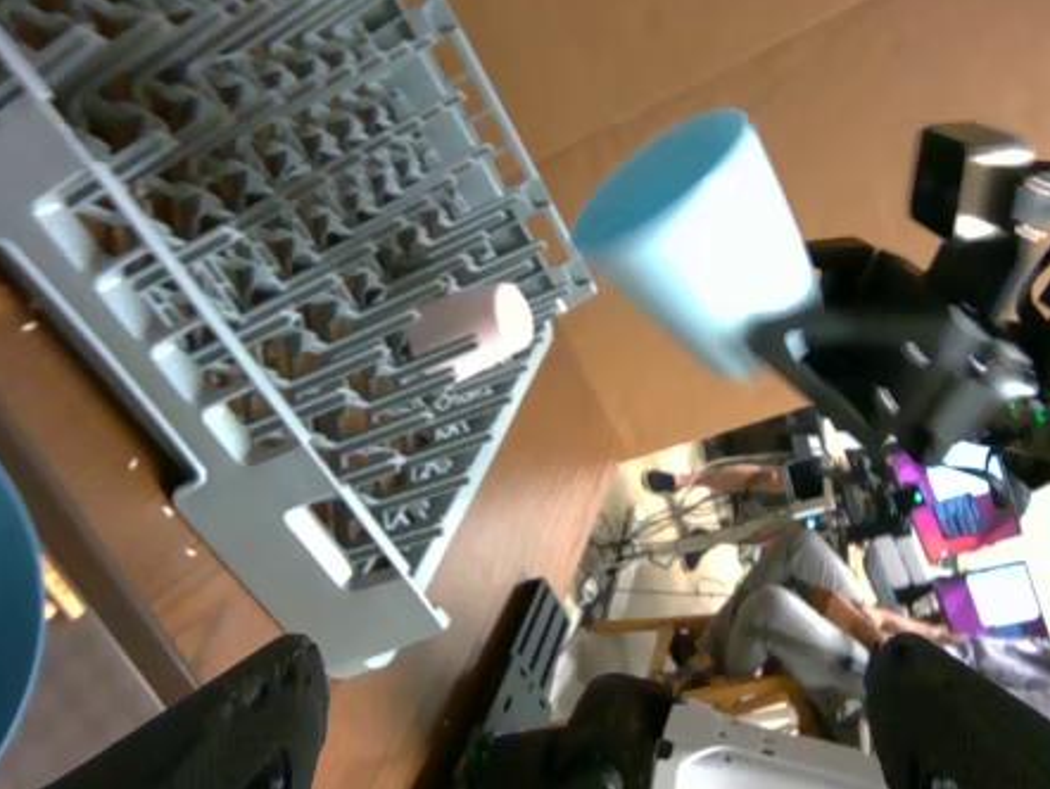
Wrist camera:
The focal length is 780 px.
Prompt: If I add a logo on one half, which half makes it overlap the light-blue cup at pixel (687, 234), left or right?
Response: right

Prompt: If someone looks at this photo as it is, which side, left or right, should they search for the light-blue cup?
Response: right

